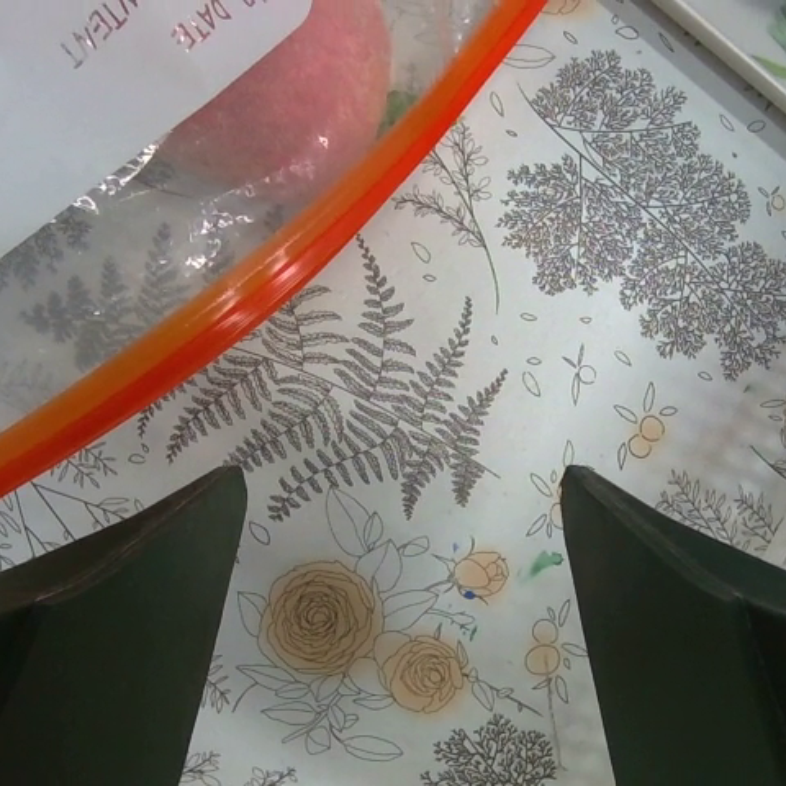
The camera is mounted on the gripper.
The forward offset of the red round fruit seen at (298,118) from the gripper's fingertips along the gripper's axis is 126 millimeters.
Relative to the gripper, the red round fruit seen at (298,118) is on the left.
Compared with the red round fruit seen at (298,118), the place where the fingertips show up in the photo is lower.
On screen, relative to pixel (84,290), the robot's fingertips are lower.
